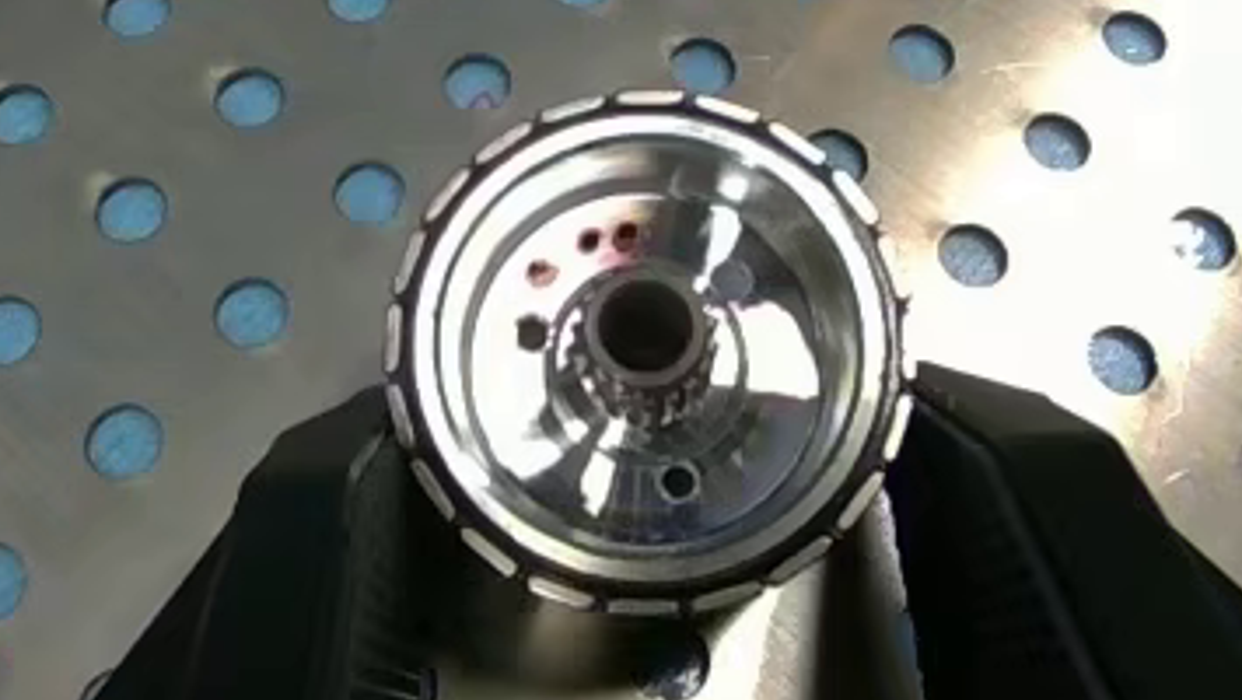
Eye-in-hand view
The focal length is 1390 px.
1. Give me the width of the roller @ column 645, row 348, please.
It's about 3.7cm across.
